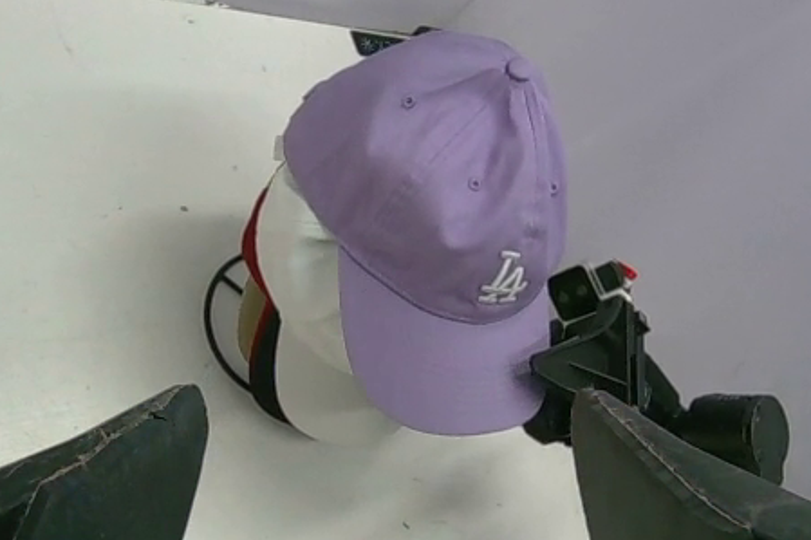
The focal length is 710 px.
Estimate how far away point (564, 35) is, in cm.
82.3
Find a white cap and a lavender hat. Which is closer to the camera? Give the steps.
White cap: at (326, 403), depth ~ 55.0 cm
Lavender hat: at (427, 156), depth ~ 39.1 cm
Compare the depths: 39.1 < 55.0
Closer to the camera: lavender hat
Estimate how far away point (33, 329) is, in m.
0.51
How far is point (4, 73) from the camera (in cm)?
55.7
